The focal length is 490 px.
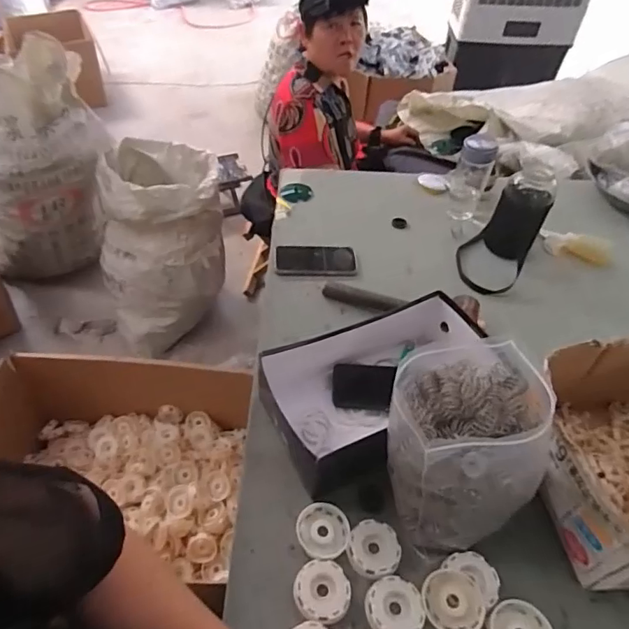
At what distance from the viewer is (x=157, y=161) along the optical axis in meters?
1.681

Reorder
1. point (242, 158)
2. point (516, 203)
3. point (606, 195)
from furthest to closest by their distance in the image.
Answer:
point (242, 158) → point (606, 195) → point (516, 203)

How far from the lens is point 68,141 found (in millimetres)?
1518

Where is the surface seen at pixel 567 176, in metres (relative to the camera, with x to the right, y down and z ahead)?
(0.641, -0.359, 1.352)

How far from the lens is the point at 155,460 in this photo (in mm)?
1266

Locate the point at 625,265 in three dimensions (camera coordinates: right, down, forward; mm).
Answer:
(651, -107, 1133)

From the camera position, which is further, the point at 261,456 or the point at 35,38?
the point at 35,38

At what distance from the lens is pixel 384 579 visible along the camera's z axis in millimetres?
630

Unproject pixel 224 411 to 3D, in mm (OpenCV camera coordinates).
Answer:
(-256, 264, 1335)

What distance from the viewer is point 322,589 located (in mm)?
620

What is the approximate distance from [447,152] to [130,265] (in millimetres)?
1142

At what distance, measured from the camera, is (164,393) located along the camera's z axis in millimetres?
1301

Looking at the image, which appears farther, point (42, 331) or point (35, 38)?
point (42, 331)

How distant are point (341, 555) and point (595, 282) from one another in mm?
778

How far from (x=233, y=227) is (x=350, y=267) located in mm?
1328

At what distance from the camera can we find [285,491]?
0.697m

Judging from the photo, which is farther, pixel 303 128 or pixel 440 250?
pixel 303 128

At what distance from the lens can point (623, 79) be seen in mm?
1966

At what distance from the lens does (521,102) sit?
6.221 ft

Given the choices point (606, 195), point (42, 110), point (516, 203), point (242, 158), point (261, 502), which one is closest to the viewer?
point (261, 502)

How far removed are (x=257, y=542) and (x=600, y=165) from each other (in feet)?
3.660

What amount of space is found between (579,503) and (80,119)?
1.643 m

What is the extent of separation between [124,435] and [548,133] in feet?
5.197
